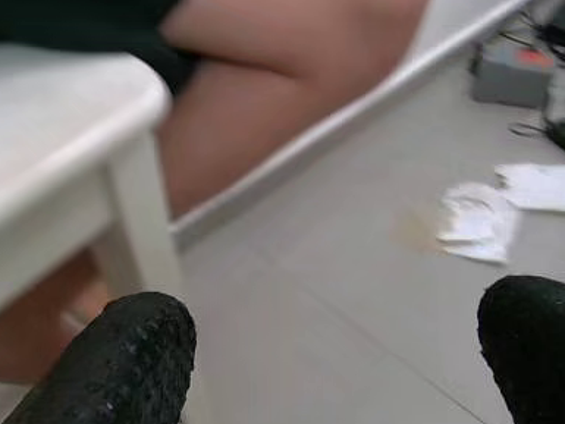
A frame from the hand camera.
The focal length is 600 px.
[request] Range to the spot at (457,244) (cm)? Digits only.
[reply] 120.5
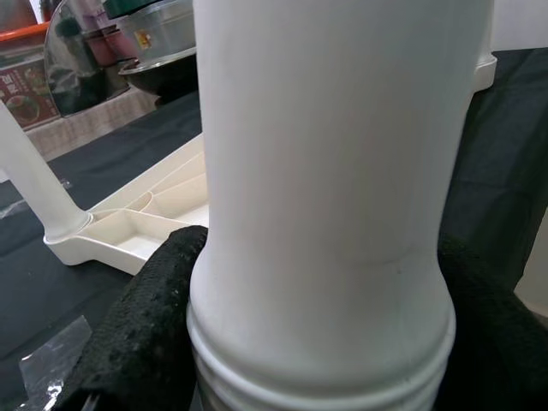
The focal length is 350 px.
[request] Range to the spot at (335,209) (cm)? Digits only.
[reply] 5.9
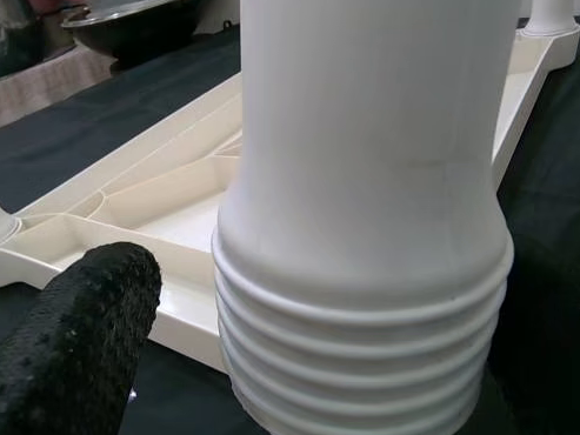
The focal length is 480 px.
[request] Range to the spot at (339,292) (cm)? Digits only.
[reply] 6.1
